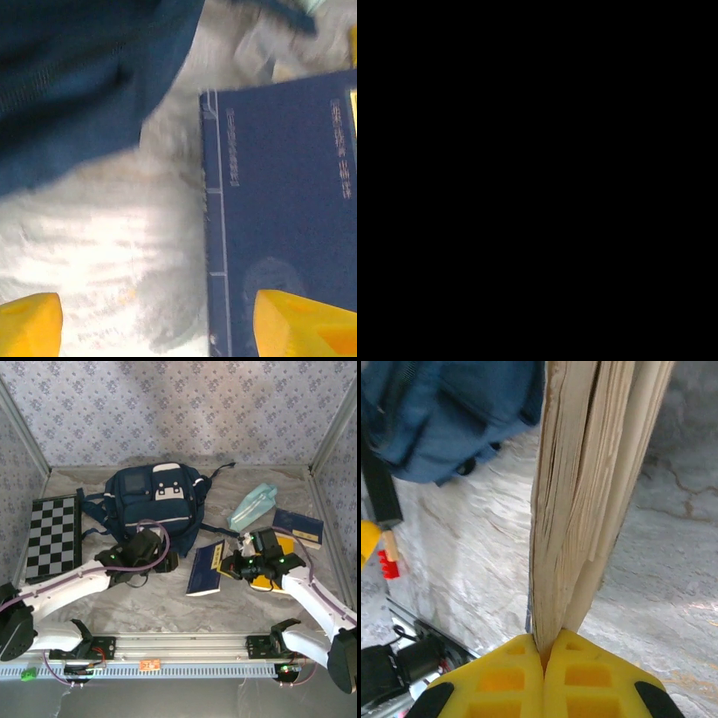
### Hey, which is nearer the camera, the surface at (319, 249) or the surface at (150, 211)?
The surface at (319, 249)

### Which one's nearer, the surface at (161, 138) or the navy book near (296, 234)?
The navy book near (296, 234)

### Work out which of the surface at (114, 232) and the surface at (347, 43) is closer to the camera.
The surface at (114, 232)

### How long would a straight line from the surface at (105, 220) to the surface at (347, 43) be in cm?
30.4 cm

